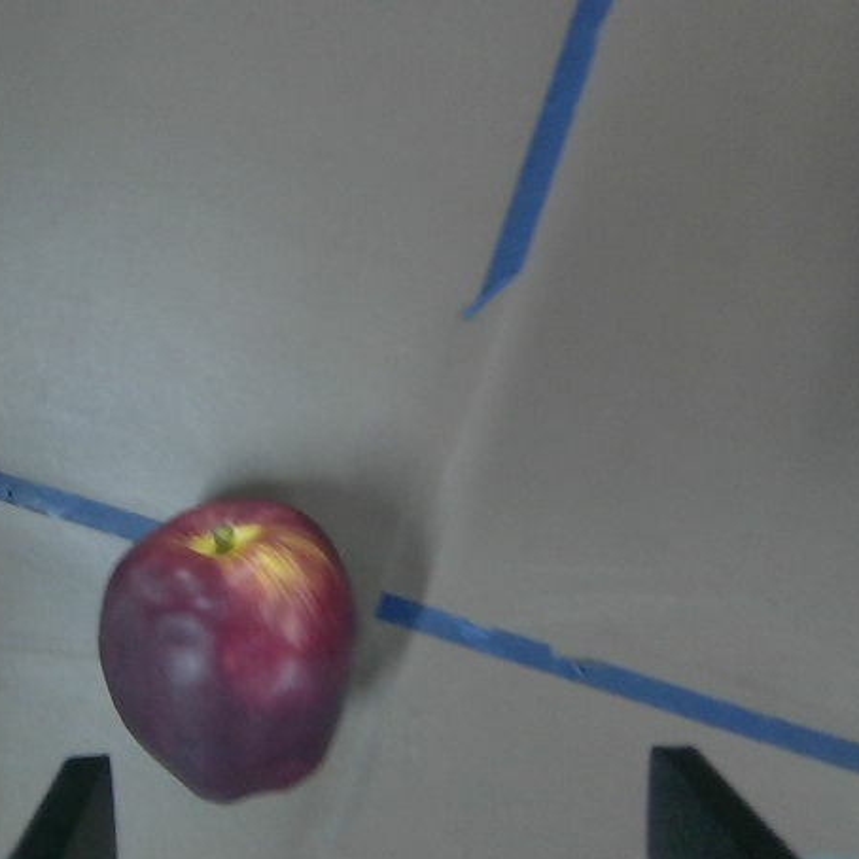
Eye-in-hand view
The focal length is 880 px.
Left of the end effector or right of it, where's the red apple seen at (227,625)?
Left.
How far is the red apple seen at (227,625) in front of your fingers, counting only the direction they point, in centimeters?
8.1 cm.
